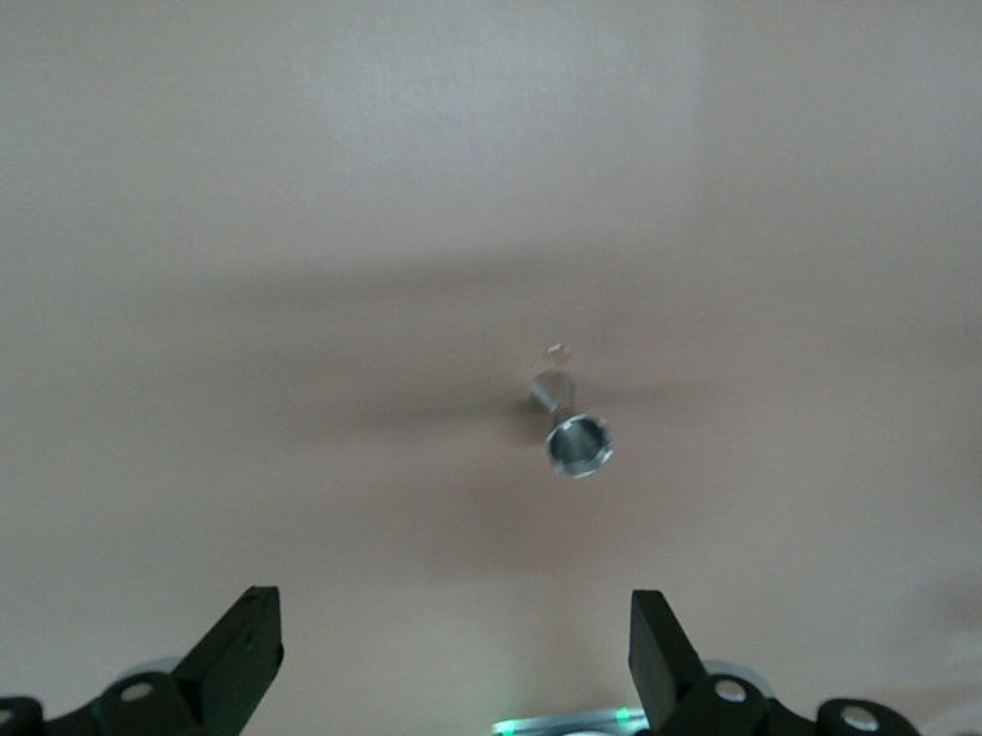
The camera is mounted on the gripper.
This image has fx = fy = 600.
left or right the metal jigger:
right
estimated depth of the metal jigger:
444 millimeters
